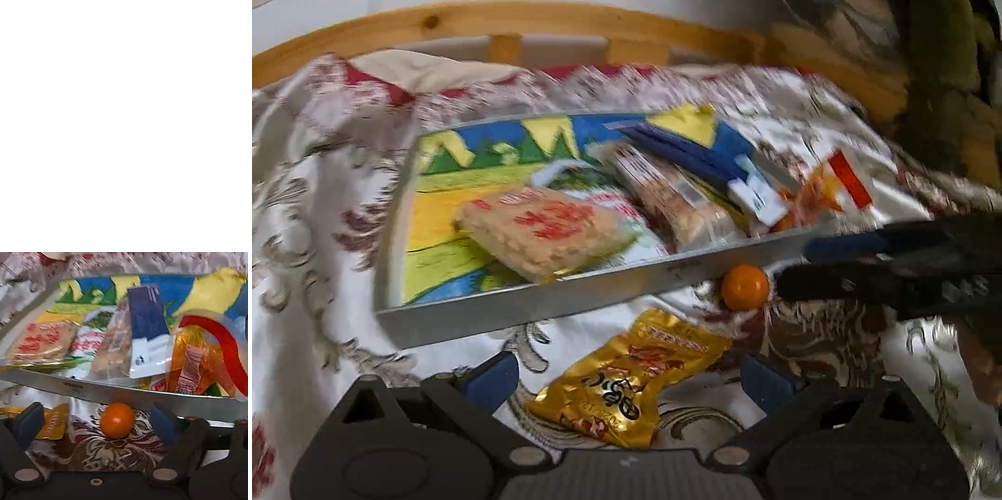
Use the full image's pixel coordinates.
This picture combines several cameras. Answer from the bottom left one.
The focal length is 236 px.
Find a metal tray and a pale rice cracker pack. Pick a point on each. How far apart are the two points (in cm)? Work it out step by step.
Metal tray: pixel (30, 381), depth ≈ 27.3 cm
Pale rice cracker pack: pixel (40, 344), depth ≈ 27.8 cm
Offset across the image ≈ 4.5 cm
Depth offset = 27.8 - 27.3 = 0.5 cm
Distance = sqrt(offset across the image^2 + depth offset^2) = sqrt(4.5^2 + 0.5^2) = 4.5 cm
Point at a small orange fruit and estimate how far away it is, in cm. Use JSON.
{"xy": [117, 420], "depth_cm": 19.5}
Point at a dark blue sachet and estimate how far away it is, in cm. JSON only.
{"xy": [145, 319], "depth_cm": 23.3}
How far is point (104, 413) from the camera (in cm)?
21.0
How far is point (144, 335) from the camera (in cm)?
21.3
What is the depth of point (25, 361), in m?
0.260
